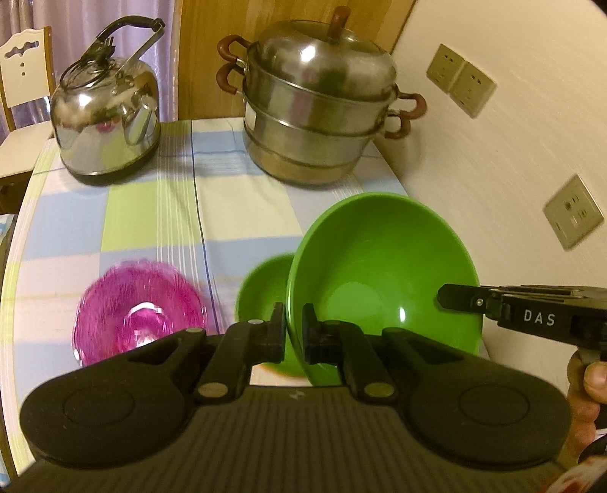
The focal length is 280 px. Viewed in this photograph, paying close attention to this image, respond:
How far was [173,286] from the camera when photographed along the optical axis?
341 mm

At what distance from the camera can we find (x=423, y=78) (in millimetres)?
520

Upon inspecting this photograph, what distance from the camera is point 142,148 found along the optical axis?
1.462ft

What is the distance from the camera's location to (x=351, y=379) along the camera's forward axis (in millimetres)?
67

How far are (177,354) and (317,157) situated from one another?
448mm

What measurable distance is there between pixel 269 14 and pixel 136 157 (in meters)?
0.389

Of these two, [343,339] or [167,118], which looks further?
[167,118]

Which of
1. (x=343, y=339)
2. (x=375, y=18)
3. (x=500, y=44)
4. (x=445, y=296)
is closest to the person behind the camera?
(x=343, y=339)

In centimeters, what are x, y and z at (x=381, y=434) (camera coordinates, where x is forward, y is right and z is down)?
(4.5, 1.7, 3.9)

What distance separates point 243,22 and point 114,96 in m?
0.295

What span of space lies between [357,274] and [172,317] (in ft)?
0.827

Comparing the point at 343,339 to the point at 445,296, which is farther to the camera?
the point at 445,296

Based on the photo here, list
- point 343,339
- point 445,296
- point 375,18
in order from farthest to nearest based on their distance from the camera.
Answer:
1. point 375,18
2. point 445,296
3. point 343,339

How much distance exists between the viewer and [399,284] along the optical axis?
218 mm

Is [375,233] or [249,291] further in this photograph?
[249,291]

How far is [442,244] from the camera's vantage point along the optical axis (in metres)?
0.191

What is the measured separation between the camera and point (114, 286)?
0.322 metres

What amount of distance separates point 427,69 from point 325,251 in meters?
0.568

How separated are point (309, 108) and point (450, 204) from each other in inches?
13.74

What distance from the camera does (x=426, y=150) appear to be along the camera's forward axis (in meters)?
0.562

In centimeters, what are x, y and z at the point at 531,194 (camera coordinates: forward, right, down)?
(34.2, 39.0, -7.6)

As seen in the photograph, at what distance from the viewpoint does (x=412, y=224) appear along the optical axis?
195 mm

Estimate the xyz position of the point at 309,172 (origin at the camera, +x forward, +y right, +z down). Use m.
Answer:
(0.506, 0.025, -0.124)
